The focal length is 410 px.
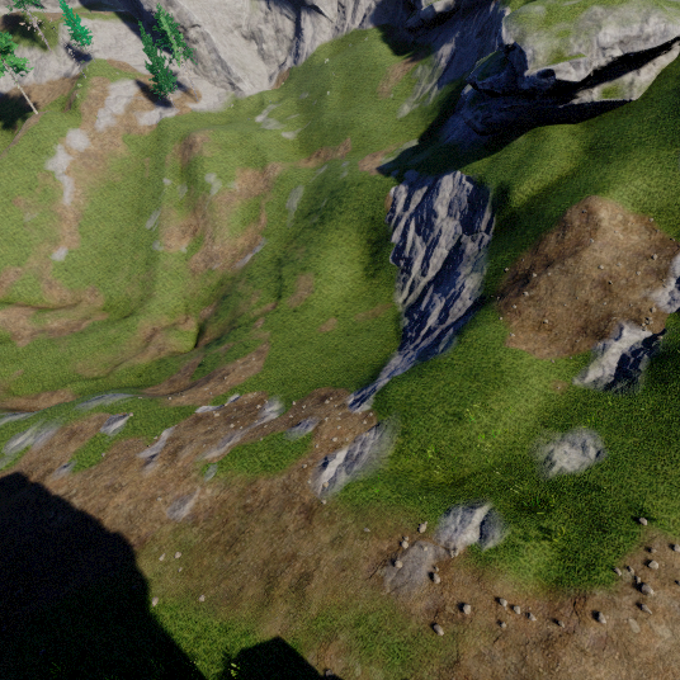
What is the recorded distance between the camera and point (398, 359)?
26.7m

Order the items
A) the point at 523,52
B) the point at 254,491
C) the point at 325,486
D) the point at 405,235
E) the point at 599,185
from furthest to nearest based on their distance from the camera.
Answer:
the point at 405,235 → the point at 523,52 → the point at 599,185 → the point at 254,491 → the point at 325,486

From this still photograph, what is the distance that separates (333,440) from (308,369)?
9380 millimetres

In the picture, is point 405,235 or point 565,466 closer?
point 565,466

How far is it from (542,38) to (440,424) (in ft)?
86.9

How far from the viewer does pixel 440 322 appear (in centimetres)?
2755

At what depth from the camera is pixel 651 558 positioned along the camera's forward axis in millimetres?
12613

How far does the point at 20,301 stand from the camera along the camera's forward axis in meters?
48.1

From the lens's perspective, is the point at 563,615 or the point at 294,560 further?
the point at 294,560

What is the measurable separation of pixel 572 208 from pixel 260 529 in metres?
24.7

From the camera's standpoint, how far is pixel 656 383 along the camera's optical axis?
16240mm

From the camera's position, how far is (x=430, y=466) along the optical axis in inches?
748

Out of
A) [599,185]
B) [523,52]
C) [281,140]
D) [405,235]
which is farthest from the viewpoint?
[281,140]

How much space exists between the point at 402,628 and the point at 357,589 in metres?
2.12

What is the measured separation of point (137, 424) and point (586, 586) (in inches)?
1011

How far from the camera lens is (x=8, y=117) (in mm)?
62753

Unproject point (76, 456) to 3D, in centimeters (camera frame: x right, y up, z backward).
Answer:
(-1604, -705, -2607)

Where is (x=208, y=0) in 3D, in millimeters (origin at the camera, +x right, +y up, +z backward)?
(-20465, 53389, -62869)

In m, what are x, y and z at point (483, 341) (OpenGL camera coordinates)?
(7.92, -0.07, -21.82)

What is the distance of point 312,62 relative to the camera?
6312cm

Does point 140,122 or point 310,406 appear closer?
point 310,406

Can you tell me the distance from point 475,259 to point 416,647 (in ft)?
75.6

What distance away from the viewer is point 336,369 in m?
29.3
